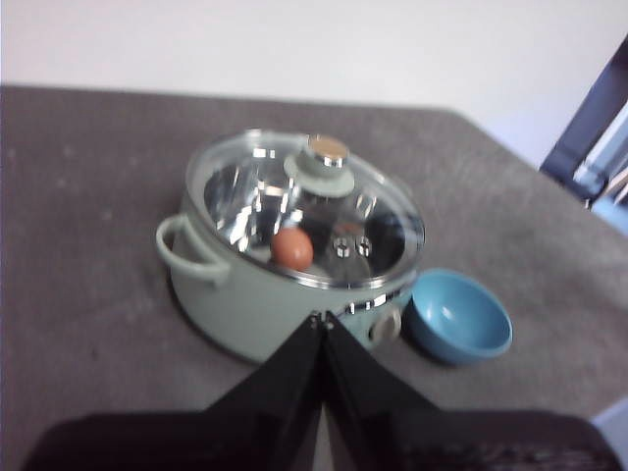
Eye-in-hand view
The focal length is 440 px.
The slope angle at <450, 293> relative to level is 63 degrees.
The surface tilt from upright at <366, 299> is 22 degrees.
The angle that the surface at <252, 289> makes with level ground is 86 degrees.
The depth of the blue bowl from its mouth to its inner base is 46 millimeters.
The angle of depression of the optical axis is 37 degrees.
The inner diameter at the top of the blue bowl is 110 millimeters.
